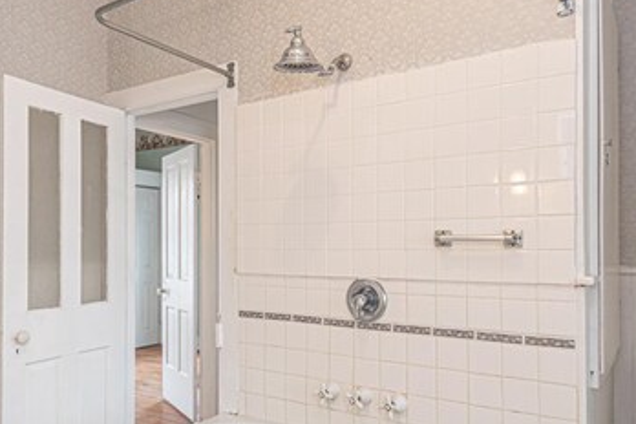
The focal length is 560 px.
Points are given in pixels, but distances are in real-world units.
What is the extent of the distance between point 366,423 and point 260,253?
0.85 meters

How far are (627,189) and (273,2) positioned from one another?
71.6 inches

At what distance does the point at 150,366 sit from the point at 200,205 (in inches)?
110

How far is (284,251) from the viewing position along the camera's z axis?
2417 mm

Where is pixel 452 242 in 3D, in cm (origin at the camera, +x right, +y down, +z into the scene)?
(47, 11, 201)

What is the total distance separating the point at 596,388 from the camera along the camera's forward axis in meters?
1.84

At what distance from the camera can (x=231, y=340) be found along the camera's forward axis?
8.34 ft

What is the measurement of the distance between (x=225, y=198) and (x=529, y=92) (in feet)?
4.53

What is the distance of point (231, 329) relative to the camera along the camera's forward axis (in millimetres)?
2548

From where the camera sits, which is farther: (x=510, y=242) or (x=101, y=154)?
(x=101, y=154)

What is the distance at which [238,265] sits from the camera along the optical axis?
2.56 m

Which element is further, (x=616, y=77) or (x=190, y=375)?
(x=190, y=375)

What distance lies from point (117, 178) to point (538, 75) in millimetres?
2165

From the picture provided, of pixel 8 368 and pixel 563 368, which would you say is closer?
pixel 563 368

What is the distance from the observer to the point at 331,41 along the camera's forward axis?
93.2 inches

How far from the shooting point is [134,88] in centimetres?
306

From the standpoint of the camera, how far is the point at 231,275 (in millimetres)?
2581

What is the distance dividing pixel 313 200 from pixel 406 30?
0.75 metres

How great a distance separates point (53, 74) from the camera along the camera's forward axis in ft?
9.65

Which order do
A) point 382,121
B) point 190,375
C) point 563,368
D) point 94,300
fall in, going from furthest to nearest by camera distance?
point 190,375
point 94,300
point 382,121
point 563,368

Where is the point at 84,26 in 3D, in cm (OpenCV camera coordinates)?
(-131, -103, 313)

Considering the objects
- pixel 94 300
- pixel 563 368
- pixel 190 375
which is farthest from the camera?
pixel 190 375

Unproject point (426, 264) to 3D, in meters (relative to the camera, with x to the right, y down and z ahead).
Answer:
(0.40, 0.20, 2.07)
